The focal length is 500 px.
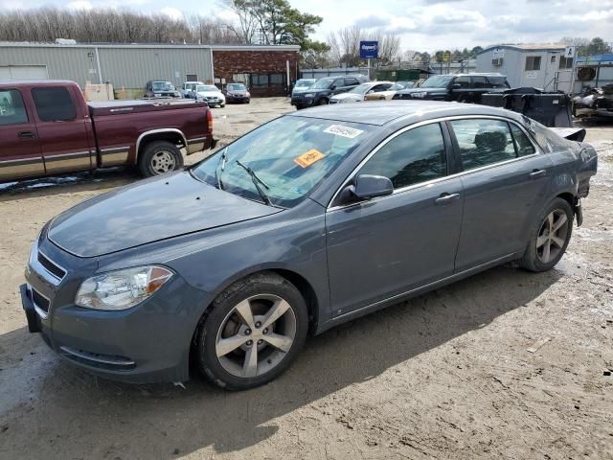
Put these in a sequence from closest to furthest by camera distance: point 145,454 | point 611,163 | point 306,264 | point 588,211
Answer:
point 145,454 < point 306,264 < point 588,211 < point 611,163

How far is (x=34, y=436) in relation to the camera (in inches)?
104

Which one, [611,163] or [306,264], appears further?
[611,163]

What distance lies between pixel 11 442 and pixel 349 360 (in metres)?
1.98

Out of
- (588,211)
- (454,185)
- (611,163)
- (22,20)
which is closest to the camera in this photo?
(454,185)

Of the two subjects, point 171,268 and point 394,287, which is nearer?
point 171,268

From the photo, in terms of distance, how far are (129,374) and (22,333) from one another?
1.57 meters

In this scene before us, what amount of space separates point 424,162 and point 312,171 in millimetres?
875

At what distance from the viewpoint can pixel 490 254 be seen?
403 cm

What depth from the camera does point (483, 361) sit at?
10.8ft

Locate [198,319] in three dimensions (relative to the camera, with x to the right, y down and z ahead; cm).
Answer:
(-58, 48, 268)

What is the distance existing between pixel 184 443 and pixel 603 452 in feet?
7.06

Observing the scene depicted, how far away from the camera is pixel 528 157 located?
421 cm

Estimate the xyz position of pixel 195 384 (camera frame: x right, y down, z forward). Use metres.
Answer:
(-0.68, 0.95, 3.05)

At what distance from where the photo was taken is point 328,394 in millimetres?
2977

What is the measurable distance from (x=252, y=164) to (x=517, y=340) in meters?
2.31

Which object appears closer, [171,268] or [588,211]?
[171,268]

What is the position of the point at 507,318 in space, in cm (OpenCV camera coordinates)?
(156, 69, 386)

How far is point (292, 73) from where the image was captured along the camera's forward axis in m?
47.4

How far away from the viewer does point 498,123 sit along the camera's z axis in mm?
4172

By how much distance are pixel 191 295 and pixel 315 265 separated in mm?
786

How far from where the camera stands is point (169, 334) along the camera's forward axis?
8.58ft

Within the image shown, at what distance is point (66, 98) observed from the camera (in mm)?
7879
